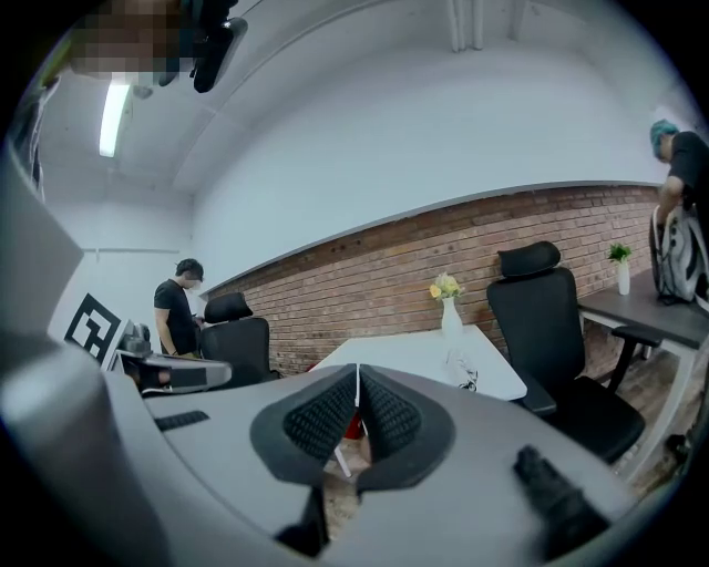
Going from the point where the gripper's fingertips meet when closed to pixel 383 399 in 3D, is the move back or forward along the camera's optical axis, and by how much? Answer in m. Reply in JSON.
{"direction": "back", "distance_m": 0.028}

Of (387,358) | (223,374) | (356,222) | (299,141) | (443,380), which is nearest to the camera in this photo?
(223,374)

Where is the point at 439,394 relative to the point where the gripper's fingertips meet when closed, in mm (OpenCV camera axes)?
(46, 1, -40)

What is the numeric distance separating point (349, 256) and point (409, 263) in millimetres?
391

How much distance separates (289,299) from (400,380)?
4.521 ft

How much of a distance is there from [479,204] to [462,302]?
0.576m

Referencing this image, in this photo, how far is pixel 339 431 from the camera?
0.082 meters

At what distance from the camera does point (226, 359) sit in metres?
0.869

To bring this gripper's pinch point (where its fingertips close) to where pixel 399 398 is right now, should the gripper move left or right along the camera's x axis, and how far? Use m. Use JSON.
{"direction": "right", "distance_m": 0.027}

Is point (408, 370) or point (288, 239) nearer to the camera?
point (408, 370)

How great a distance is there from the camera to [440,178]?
73.4 centimetres

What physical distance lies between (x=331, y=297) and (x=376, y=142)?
106.0cm

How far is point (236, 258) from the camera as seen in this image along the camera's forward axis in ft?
4.598

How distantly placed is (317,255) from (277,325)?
2.483 feet

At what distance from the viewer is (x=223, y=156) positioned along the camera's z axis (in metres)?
1.549

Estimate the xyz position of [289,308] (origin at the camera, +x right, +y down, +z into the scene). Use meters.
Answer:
(-0.569, 0.220, 1.331)

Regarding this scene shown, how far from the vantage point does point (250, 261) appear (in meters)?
1.306

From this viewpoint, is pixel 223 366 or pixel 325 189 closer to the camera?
pixel 223 366

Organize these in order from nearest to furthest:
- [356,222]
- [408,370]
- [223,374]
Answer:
[223,374], [408,370], [356,222]

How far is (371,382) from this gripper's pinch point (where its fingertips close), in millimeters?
24

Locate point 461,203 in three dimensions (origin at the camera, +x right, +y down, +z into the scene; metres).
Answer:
(0.595, -0.455, 0.817)

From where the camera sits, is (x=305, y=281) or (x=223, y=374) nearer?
(x=223, y=374)

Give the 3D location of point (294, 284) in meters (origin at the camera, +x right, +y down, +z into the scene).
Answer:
(-0.513, 0.015, 1.296)

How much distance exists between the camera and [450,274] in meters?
0.871

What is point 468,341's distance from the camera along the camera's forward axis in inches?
25.81

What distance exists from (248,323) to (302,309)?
0.425 m

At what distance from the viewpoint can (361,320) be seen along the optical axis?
3.575ft
